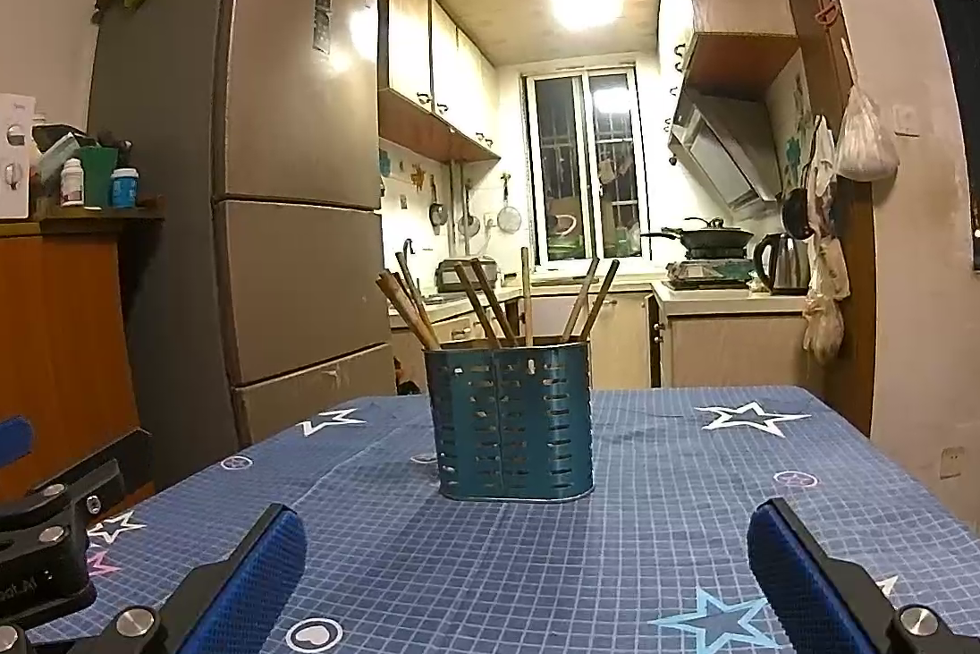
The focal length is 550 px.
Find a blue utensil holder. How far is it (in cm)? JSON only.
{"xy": [508, 411], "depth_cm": 47.5}
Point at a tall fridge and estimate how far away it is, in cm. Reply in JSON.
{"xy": [240, 79], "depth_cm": 87.0}
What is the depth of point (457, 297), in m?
2.642
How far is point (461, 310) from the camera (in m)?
2.262
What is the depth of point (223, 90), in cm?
84.7
